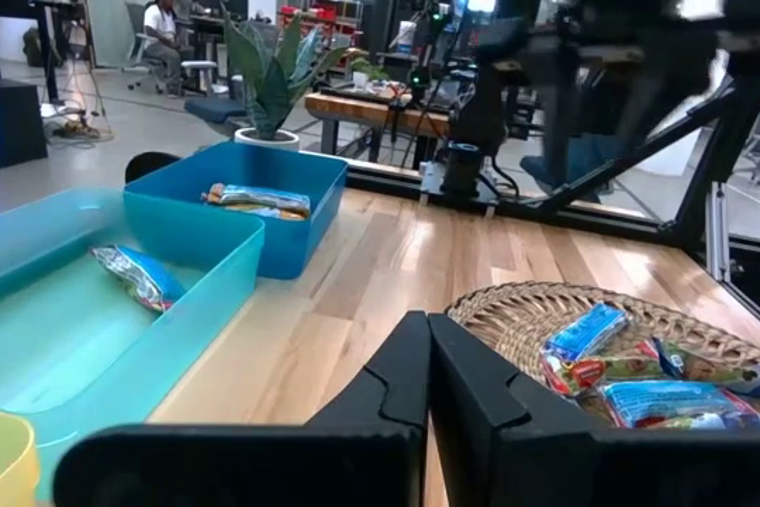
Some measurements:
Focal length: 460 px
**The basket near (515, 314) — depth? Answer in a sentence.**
The basket near (515, 314) sits about 45.3 cm away.

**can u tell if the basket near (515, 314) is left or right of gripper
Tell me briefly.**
Right, no doubt.

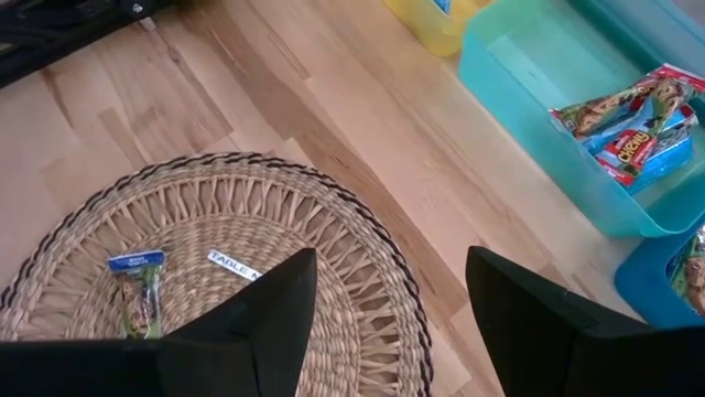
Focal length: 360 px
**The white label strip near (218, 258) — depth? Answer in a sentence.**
The white label strip near (218, 258) sits about 32.5 cm away.

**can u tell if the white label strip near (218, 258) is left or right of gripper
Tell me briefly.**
Left, no doubt.

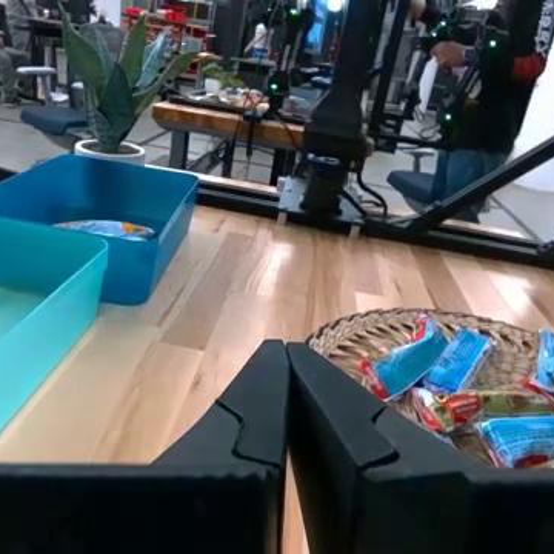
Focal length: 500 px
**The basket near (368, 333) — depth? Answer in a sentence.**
The basket near (368, 333) sits about 46.7 cm away.

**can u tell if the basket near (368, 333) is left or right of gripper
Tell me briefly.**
Right, no doubt.

